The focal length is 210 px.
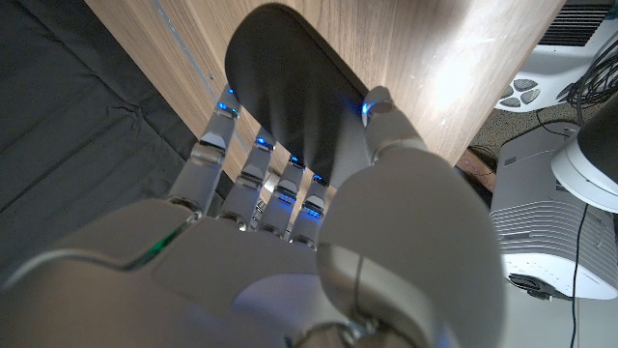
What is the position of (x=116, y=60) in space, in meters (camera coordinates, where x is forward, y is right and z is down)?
(0.563, -0.494, -0.288)

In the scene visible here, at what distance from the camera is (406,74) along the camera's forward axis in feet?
0.893

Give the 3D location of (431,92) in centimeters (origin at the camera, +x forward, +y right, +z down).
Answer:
(27.3, 16.1, -10.2)

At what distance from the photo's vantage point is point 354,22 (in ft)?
0.840

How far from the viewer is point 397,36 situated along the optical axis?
0.793 feet

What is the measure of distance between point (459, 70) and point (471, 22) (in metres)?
0.047

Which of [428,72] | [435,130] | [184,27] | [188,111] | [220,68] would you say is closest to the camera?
[428,72]

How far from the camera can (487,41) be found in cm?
20.1

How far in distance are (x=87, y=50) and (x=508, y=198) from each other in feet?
5.514

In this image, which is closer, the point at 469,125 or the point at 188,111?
the point at 469,125

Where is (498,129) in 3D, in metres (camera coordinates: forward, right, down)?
(1.135, 1.027, -0.245)

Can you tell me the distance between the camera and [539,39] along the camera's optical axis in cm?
18.2

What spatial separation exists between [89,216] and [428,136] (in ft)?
3.184

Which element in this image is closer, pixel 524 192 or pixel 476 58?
pixel 476 58

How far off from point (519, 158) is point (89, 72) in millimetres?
1739

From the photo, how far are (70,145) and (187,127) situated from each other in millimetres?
308

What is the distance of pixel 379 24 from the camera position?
24.2 cm

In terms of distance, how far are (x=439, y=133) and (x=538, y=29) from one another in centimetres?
15.1

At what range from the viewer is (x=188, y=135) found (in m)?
0.812

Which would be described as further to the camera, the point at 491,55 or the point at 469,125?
the point at 469,125

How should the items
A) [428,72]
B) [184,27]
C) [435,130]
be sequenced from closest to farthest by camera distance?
1. [428,72]
2. [435,130]
3. [184,27]

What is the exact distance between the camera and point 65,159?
0.583m

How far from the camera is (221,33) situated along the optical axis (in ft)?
1.375
